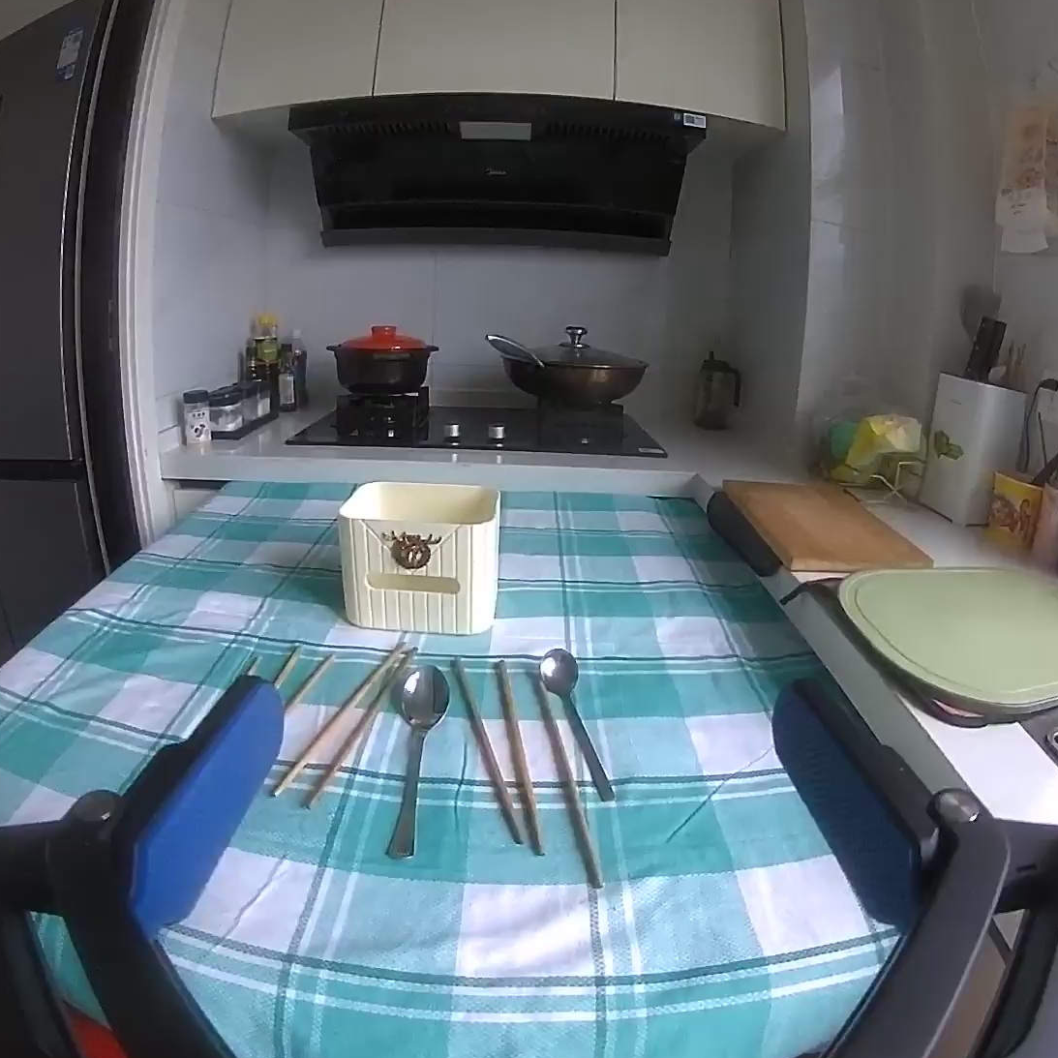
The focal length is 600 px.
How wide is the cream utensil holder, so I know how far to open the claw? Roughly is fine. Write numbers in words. sixteen centimetres
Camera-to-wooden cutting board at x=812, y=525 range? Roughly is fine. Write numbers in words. seventy-five centimetres
